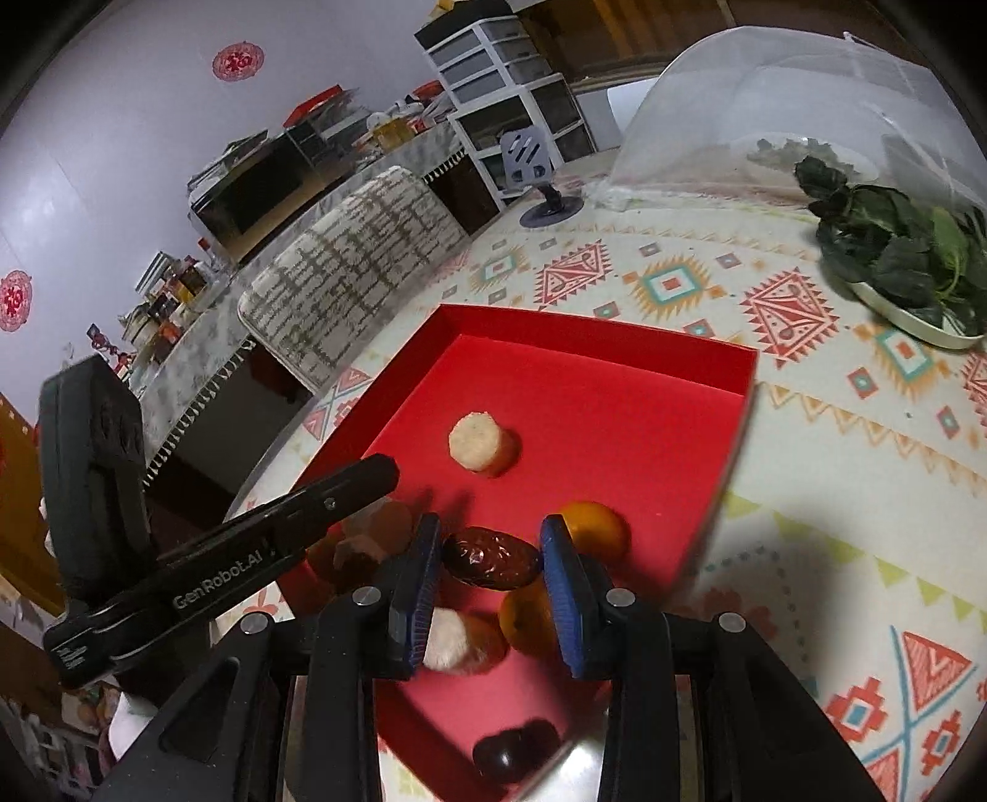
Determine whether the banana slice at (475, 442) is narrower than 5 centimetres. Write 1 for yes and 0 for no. 1
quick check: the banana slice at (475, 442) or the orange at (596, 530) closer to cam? the orange
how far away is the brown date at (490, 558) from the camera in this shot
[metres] about 0.105 metres
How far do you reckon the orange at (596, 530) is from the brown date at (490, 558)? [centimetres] about 5.5 centimetres
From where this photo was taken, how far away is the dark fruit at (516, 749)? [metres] about 0.102 metres
